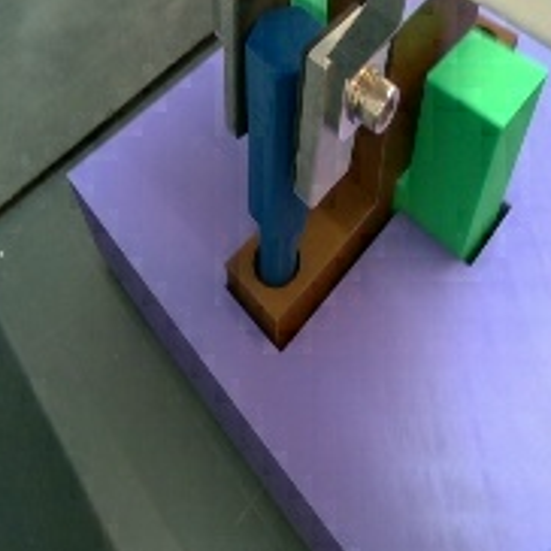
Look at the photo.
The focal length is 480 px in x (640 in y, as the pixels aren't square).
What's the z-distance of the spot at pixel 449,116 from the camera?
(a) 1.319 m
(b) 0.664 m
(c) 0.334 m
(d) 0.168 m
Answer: (d)
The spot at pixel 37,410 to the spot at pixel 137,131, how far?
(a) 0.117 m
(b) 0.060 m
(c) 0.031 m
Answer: (a)
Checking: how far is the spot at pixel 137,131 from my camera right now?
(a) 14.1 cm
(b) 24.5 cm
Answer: (b)
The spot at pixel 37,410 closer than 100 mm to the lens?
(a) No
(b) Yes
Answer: (a)
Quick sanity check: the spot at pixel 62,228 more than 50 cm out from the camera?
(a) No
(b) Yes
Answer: (a)
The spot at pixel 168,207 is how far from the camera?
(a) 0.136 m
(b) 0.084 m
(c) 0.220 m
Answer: (c)
